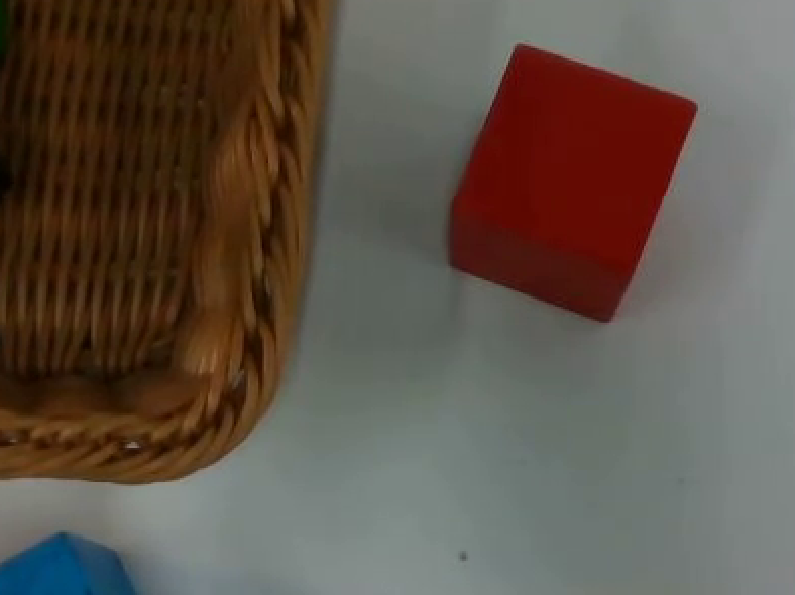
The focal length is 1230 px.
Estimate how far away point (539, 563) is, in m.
0.339
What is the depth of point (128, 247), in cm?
34.7
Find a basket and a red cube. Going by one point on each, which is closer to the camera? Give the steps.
Basket: at (97, 335), depth ≈ 34.3 cm
Red cube: at (578, 150), depth ≈ 30.9 cm
Compare the depths: 30.9 < 34.3
Answer: red cube
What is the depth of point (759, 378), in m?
0.345
